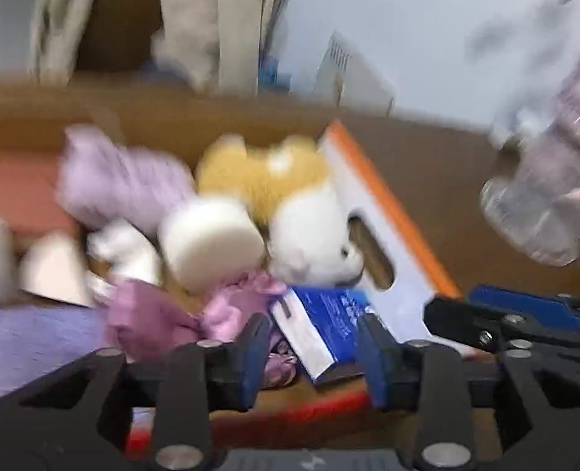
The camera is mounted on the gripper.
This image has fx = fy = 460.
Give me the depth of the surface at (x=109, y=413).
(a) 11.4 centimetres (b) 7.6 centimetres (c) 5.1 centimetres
b

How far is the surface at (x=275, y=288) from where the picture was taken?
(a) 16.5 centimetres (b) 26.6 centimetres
b

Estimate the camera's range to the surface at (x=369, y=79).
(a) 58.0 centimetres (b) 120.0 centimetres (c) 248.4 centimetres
b

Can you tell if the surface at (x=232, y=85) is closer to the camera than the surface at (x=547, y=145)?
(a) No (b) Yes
a

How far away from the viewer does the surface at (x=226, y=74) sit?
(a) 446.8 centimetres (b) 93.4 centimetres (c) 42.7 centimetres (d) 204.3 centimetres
b

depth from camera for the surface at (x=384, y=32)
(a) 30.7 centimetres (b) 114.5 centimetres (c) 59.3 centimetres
b

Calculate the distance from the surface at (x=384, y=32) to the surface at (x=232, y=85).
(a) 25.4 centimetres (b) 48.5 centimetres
b

